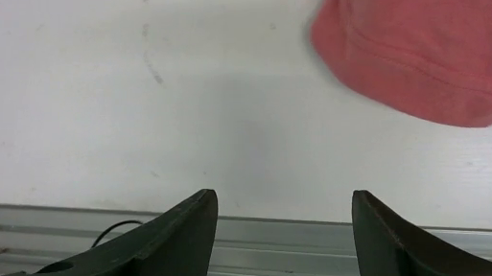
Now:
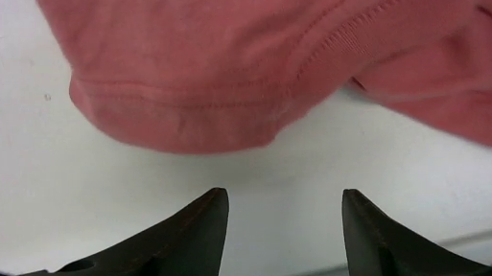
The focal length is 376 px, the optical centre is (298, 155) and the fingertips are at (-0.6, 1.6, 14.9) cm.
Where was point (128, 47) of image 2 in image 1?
[432, 27]
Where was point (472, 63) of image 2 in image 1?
out of view
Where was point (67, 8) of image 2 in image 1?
out of view
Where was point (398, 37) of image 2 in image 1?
out of view
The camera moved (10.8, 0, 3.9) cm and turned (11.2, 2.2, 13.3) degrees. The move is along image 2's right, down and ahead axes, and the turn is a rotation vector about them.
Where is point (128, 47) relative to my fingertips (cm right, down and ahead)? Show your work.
In image 1: (432, 27)
Lens distortion: small
Without the rotation = (432, 27) rotated by (-11.2, -2.2, -13.3) degrees = (387, 82)
Shift in x = 387 − 128 = 259 px
Pixels from centre = 387 − 298 = 89 px
Depth = (focal length × move right − pixels from centre × move ahead) / shift = (376 × 10.8 − 89 × 3.9) / 259 = (4060.8 − 347.1) / 259 = 3713.7 / 259 = 14.3 cm
Right of the camera = (x − centre x) × depth / focal length = (128 − 298) × 14.3 / 376 = -6.5 cm
Down from the camera = (y − centre y) × depth / focal length = (47 − 155) × 14.3 / 376 = -4.1 cm
Offset = (right, down, depth) − fingertips = (-6.5, -4.1, 14.3) − (-0.6, 1.6, 14.9) = (-5.9, -5.7, -0.6) cm
Between the fingers? no
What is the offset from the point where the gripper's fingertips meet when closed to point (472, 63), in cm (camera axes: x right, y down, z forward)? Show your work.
In image 1: out of view, so can't triangulate
Estimated depth ≈ 16.9 cm
Right of the camera = (x − centre x) × depth / focal length = (472 − 298) × 16.9 / 376 = 7.8 cm
Down from the camera = (y − centre y) × depth / focal length = (63 − 155) × 16.9 / 376 = -4.1 cm
Offset = (right, down, depth) − fingertips = (7.8, -4.1, 16.9) − (-0.6, 1.6, 14.9) = (8.4, -5.7, 2.0) cm
Between the fingers? no
